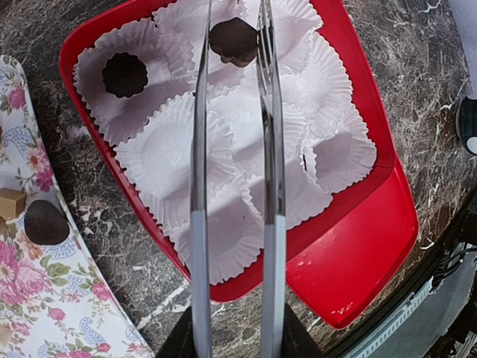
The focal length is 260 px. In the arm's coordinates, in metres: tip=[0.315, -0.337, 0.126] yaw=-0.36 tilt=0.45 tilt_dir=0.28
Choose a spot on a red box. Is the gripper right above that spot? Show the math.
Red box: pixel (370, 112)
Going straight down, the gripper lands at: (192, 241)
Error right in the picture ≈ 0.140 m
Error up in the picture ≈ 0.090 m
Picture right, in the arm's axes = (cos(yaw), sin(yaw)) = (cos(-0.36), sin(-0.36)) = (0.936, -0.352)
Picture up, in the arm's axes = (-sin(yaw), cos(yaw)) = (0.352, 0.936)
Move = error right × picture right + error up × picture up = 0.140 × (0.936, -0.352) + 0.090 × (0.352, 0.936) = (0.163, 0.035) m
New position = tip + move = (0.315, -0.337) + (0.163, 0.035) = (0.478, -0.302) m
Length of the move = √(0.163² + 0.035²) = 0.167 m
Lined up (within 0.02 m)? 0.167 ≥ 0.02, so no
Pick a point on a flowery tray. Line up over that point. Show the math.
Flowery tray: pixel (45, 298)
Going straight down, the gripper lands at: (192, 241)
Error right in the picture ≈ -0.129 m
Error up in the picture ≈ -0.050 m
Picture right, in the arm's axes = (cos(yaw), sin(yaw)) = (cos(-0.36), sin(-0.36)) = (0.936, -0.352)
Picture up, in the arm's axes = (-sin(yaw), cos(yaw)) = (0.352, 0.936)
Move = error right × picture right + error up × picture up = -0.129 × (0.936, -0.352) + (-0.050) × (0.352, 0.936) = (-0.138, -0.001) m
New position = tip + move = (0.315, -0.337) + (-0.138, -0.001) = (0.177, -0.338) m
Length of the move = √((-0.138)² + (-0.001)²) = 0.138 m
Lined up already (within 0.02 m)? 0.138 ≥ 0.02, so no
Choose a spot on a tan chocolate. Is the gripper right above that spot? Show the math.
Tan chocolate: pixel (10, 203)
Going straight down, the gripper lands at: (192, 241)
Error right in the picture ≈ -0.126 m
Error up in the picture ≈ 0.036 m
Picture right, in the arm's axes = (cos(yaw), sin(yaw)) = (cos(-0.36), sin(-0.36)) = (0.936, -0.352)
Picture up, in the arm's axes = (-sin(yaw), cos(yaw)) = (0.352, 0.936)
Move = error right × picture right + error up × picture up = -0.126 × (0.936, -0.352) + 0.036 × (0.352, 0.936) = (-0.105, 0.078) m
New position = tip + move = (0.315, -0.337) + (-0.105, 0.078) = (0.210, -0.259) m
Length of the move = √((-0.105)² + 0.078²) = 0.131 m
Lined up (within 0.02 m)? 0.131 ≥ 0.02, so no
